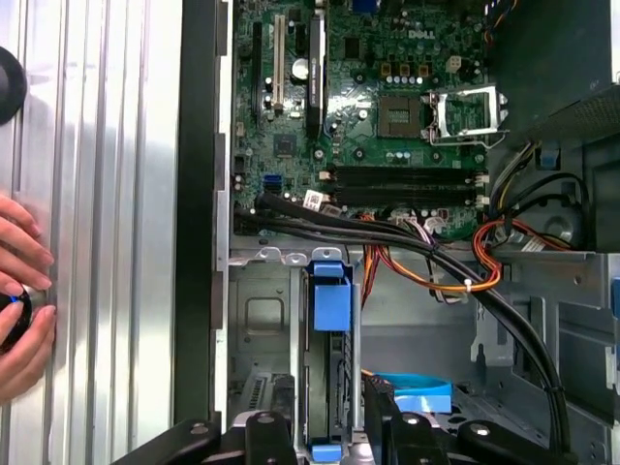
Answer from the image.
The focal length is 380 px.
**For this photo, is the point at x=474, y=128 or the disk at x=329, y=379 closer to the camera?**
the disk at x=329, y=379

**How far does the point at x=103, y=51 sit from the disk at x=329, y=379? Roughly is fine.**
15 inches

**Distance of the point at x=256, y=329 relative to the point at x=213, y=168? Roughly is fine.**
8 inches

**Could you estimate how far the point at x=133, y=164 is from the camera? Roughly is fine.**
15 inches

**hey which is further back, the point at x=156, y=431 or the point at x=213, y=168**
the point at x=156, y=431

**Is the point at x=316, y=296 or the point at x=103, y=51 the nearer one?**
the point at x=316, y=296

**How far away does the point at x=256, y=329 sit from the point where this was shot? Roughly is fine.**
15 inches

